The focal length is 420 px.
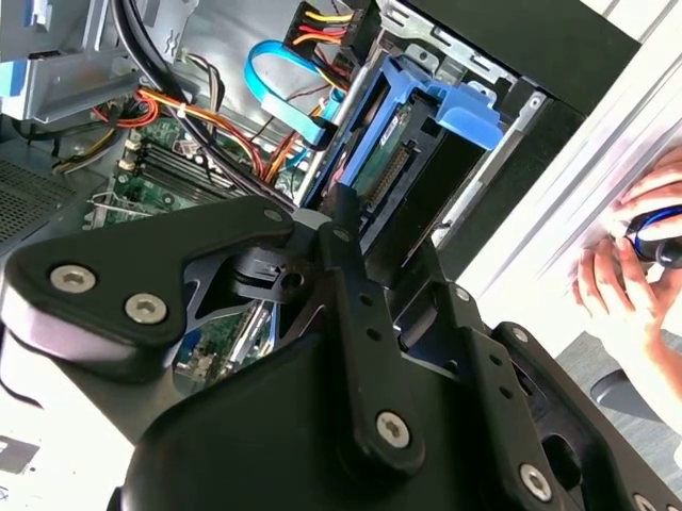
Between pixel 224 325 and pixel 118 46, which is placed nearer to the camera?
pixel 118 46

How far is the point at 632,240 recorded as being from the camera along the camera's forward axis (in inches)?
15.91

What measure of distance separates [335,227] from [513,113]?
0.14 m

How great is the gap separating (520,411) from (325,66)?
217 millimetres

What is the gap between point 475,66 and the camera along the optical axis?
0.643 ft

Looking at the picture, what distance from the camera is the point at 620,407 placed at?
0.68 metres

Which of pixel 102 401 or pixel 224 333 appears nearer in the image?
pixel 102 401

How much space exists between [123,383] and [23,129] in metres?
0.42

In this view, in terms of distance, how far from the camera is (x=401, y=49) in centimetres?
20.2

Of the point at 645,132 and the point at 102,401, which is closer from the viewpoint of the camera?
the point at 102,401

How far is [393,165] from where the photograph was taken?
13.5 centimetres

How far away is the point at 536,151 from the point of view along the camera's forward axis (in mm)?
210

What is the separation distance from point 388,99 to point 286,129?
253 millimetres

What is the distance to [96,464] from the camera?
6.3cm

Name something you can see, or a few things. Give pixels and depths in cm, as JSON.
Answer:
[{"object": "disk", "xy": [386, 160], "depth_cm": 13.8}]

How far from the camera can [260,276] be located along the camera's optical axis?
0.372 feet

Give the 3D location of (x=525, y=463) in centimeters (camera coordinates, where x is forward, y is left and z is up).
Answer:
(6.9, -3.1, -3.5)

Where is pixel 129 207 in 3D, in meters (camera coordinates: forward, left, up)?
(0.388, 0.195, 0.043)
